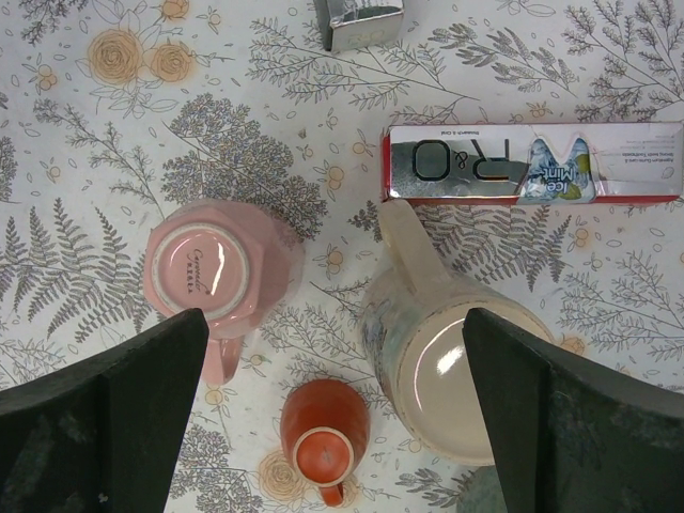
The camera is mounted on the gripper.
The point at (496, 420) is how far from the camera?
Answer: 12.1 cm.
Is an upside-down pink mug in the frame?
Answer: Yes.
